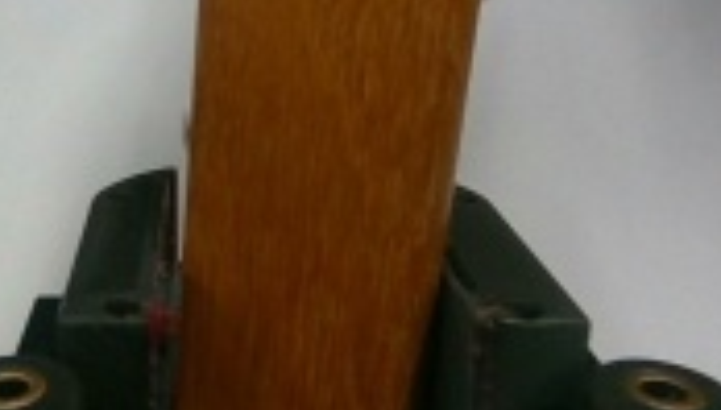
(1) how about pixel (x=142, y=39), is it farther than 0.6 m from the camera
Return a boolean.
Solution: false
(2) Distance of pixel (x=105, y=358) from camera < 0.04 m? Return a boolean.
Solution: false
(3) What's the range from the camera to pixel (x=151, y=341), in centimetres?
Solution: Approximately 7.6 cm.
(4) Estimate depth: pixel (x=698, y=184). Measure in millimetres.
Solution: Somewhere near 285 mm.
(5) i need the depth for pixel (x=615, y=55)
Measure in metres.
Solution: 0.317 m from the camera.
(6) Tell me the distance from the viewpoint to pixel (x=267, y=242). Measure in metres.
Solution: 0.080 m.
